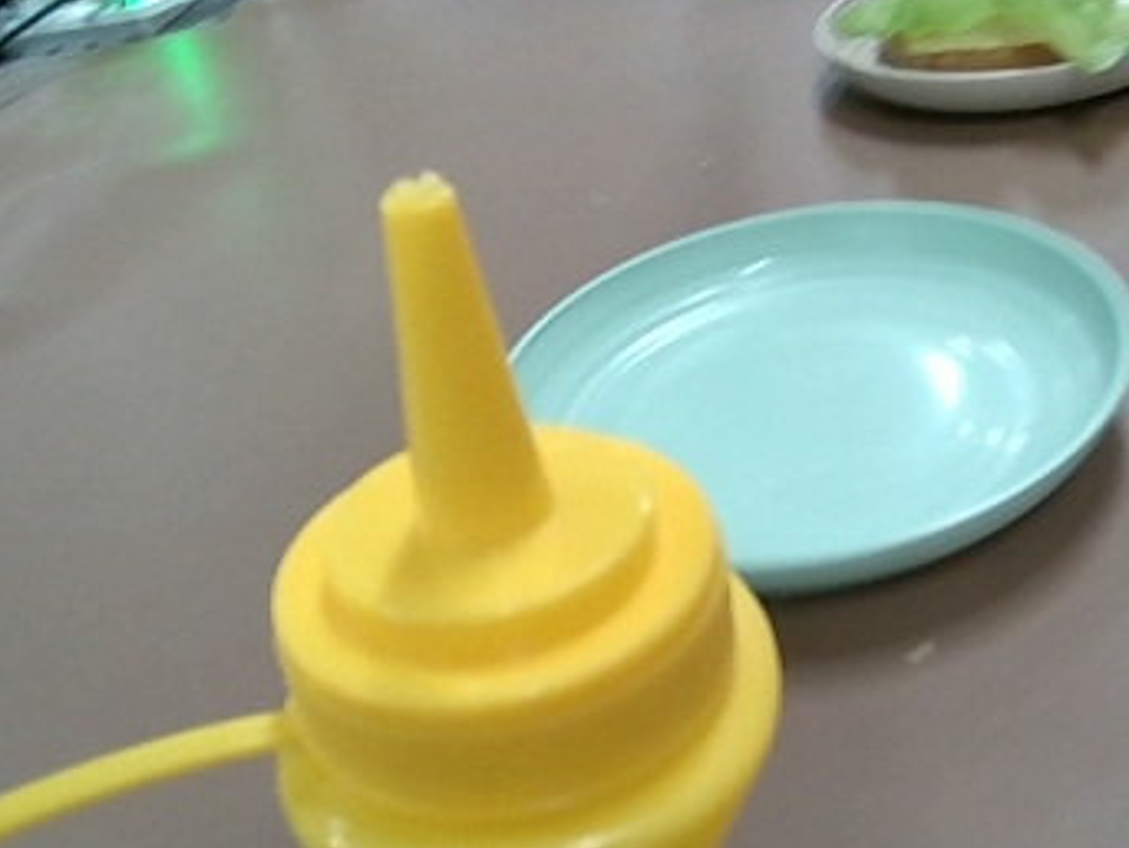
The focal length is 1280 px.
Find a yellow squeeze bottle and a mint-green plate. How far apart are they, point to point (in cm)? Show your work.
Yellow squeeze bottle: at (523, 641), depth ≈ 9.3 cm
Mint-green plate: at (873, 377), depth ≈ 41.1 cm
Gap across the image ≈ 8.1 cm
Depth gap = 41.1 - 9.3 = 31.8 cm
Straight-line distance = sqrt(gap across the image^2 + depth gap^2) = sqrt(8.1^2 + 31.8^2) = 32.8 cm
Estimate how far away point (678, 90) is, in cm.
68.0
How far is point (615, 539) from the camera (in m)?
0.10
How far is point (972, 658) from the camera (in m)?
0.31
